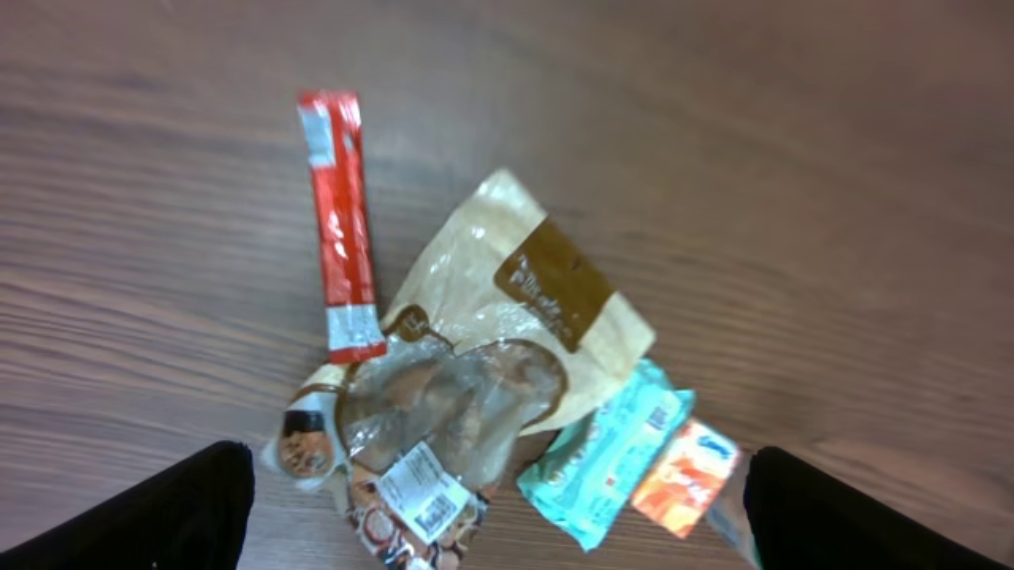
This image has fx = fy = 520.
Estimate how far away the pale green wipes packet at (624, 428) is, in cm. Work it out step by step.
True size ≈ 12.6 cm
Opposite edges: (550, 521), (666, 377)
Size in pixels = √((666 − 550)² + (521 − 377)²) = 185 px
Distance from the camera = focal length × true size / size in pixels = 520 × 12.6 / 185 = 35.4 cm
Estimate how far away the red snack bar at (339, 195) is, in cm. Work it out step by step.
True size ≈ 15.8 cm
Opposite edges: (327, 93), (360, 360)
Size in pixels = √((360 − 327)² + (360 − 93)²) = 269 px
Distance from the camera = focal length × true size / size in pixels = 520 × 15.8 / 269 = 30.5 cm
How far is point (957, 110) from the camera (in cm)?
40.5
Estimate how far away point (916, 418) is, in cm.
43.0
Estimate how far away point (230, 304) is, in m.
0.30
